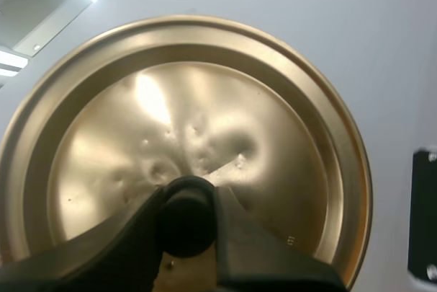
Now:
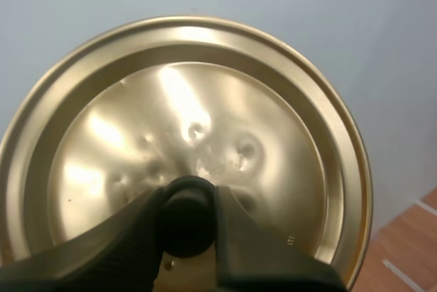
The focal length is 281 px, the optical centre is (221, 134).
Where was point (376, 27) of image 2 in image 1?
[427, 34]
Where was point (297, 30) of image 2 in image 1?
[345, 66]
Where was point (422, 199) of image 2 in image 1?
out of view
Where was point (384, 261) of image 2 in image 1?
out of view
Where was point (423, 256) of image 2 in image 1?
out of view
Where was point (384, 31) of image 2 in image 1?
out of view
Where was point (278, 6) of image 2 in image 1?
[320, 53]
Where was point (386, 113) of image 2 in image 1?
out of view
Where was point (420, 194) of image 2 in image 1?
out of view
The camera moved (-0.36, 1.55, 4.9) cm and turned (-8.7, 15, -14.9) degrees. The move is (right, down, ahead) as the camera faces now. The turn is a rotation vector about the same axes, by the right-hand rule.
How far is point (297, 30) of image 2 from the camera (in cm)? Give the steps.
Match in image 1: (345, 66)
Lens distortion: small
With the camera's turn undone = (345, 66) rotated by (8.7, -15, 14.9) degrees = (286, 51)
Shift in y = 51 - 30 = 21 px
Pixels from centre = 51 - 134 = -83 px
Depth = (focal length × move down - pixels from centre × move ahead) / shift = (281 × 1.55 - (-83) × 4.9) / 21 = (435.55 - (-406.7)) / 21 = 842.25 / 21 = 40.1 cm
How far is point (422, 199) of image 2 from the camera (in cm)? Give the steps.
Match in image 1: out of view, so can't triangulate
Depth ≈ 63.7 cm
